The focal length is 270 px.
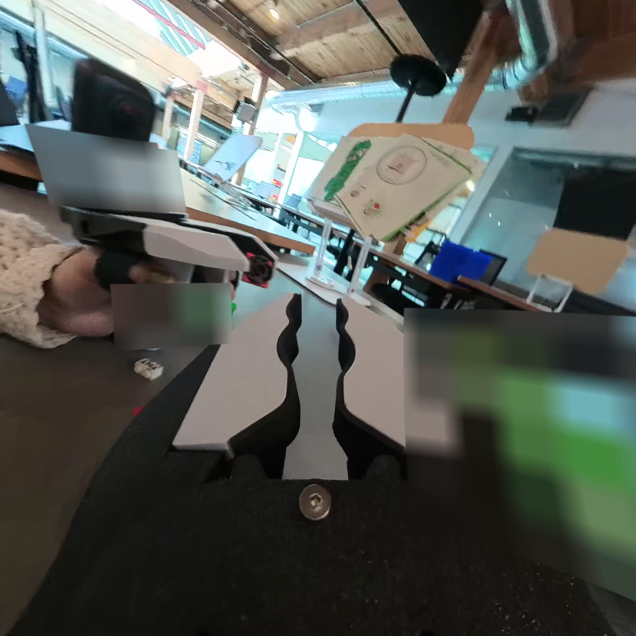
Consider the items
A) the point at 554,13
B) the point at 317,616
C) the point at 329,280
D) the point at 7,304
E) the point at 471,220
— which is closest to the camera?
the point at 317,616

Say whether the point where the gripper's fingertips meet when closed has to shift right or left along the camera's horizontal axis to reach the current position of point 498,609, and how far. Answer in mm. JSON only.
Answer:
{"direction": "right", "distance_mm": 26}

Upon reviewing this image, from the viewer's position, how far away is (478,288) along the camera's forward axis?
1512mm

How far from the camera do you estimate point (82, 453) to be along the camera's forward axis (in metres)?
0.14

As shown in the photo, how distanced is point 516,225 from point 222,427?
424.3 centimetres

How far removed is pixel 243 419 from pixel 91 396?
164 millimetres

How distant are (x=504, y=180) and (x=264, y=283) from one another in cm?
441.6

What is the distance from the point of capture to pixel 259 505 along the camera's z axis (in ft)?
0.16

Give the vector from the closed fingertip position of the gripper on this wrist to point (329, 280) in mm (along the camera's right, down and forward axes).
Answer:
(28, -83, 520)

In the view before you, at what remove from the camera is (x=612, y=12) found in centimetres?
245.7

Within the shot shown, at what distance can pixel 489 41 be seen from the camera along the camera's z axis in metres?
2.33

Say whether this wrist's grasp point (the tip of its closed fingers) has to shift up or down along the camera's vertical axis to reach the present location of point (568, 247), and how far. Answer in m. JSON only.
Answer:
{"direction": "up", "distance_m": 0.320}

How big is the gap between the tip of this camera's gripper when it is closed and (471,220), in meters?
4.19

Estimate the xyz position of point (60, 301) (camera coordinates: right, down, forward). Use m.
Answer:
(-0.169, -0.011, 0.175)

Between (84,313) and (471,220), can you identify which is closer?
(84,313)

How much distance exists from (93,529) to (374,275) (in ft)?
10.34

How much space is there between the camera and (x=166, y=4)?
426.0cm

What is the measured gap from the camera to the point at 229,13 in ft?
14.50

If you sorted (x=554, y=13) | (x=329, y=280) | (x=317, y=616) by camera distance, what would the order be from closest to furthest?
(x=317, y=616)
(x=329, y=280)
(x=554, y=13)

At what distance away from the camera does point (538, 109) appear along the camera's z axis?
302.3 centimetres

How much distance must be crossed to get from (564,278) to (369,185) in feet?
4.33

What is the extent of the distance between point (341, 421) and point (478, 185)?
4.43 meters

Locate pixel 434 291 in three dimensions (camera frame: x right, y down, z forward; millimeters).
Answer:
(793, -177, 1812)

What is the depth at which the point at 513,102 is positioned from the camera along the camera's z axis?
329.7cm

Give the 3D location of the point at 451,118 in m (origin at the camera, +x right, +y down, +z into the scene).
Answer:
(1.263, -1.894, 2.528)

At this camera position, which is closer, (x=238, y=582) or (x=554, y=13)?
(x=238, y=582)

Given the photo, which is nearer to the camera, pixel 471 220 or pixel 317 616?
pixel 317 616
